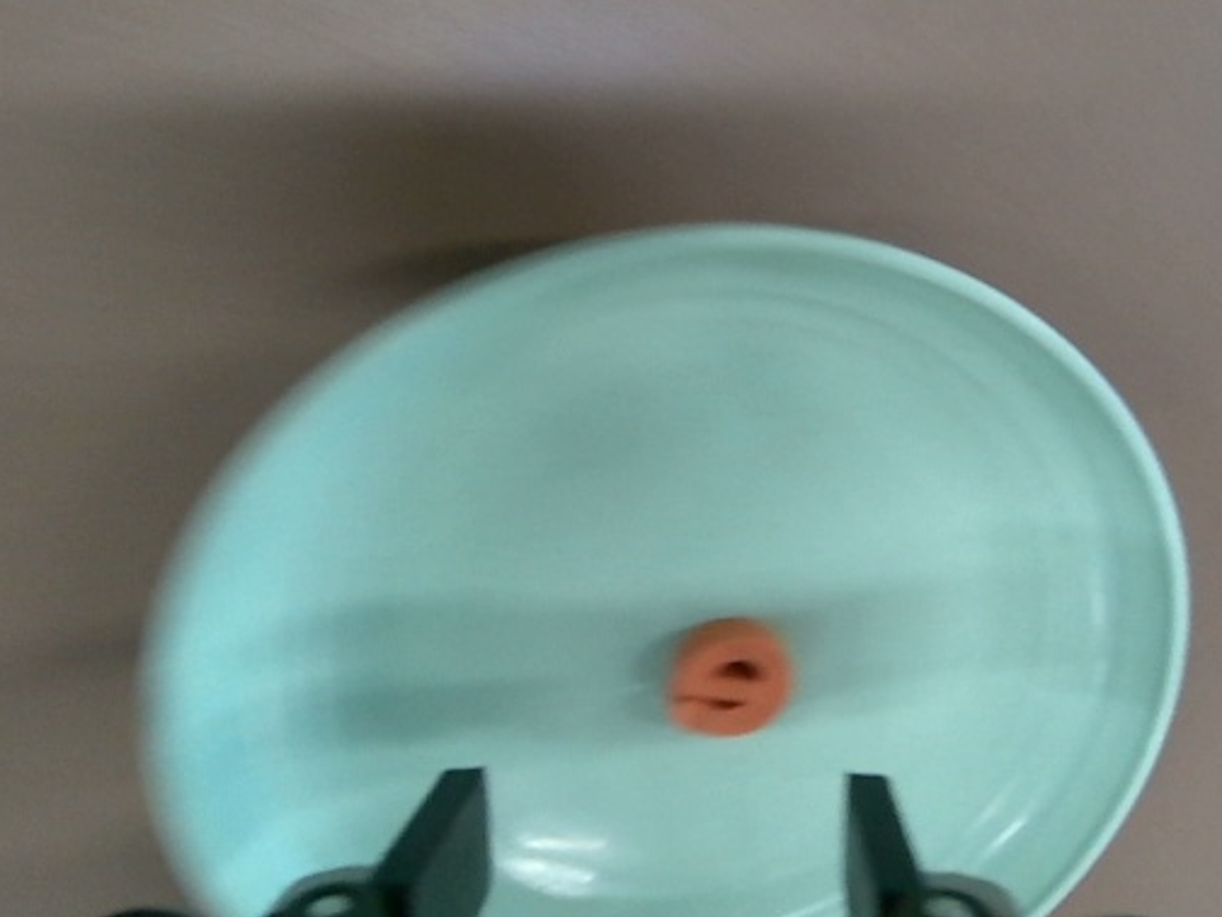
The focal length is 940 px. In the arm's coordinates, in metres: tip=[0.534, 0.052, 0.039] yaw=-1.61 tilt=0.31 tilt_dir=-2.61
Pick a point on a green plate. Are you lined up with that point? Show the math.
Green plate: pixel (389, 522)
Going straight down, the gripper lands at: (648, 694)
Gap right in the picture ~ -0.046 m
Gap up in the picture ~ 0.046 m
Picture right, in the arm's axes = (cos(yaw), sin(yaw)) = (cos(-1.61), sin(-1.61)) = (-0.039, -0.999)
Picture up, in the arm's axes = (-sin(yaw), cos(yaw)) = (0.999, -0.039)
Move = gap right * picture right + gap up * picture up = -0.046 * (-0.039, -0.999) + 0.046 * (0.999, -0.039) = (0.048, 0.044) m
Goal = tip + move = (0.534, 0.052) + (0.048, 0.044) = (0.582, 0.096) m
Distance to move = sqrt(0.048**2 + 0.044**2) = 0.065 m
Lined up (within 0.02 m)? 0.065 >= 0.02, so no
